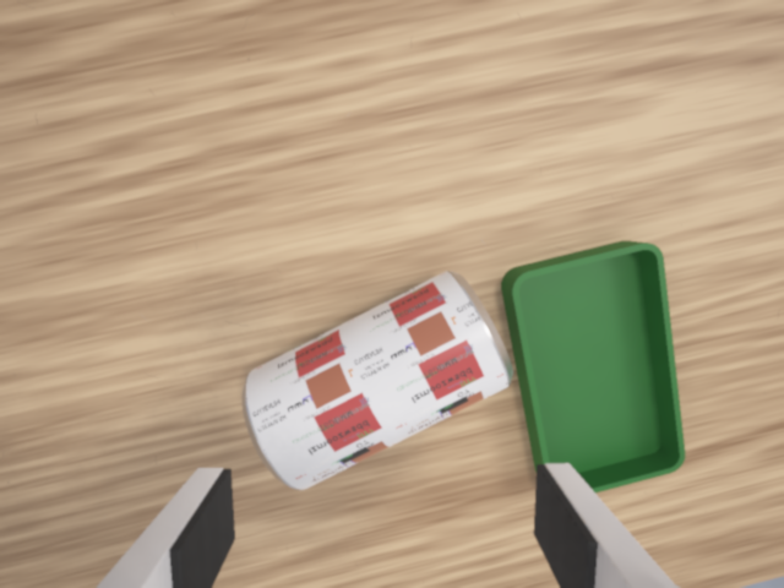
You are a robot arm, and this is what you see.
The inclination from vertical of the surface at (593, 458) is 90 deg.
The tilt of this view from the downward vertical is 11 deg.
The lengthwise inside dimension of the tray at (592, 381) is 0.14 m.
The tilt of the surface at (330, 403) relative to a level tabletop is 19 deg.
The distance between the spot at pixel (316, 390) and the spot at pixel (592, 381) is 0.17 m.
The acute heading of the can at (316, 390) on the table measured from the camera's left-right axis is 27 deg.
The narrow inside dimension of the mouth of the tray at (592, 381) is 0.08 m.
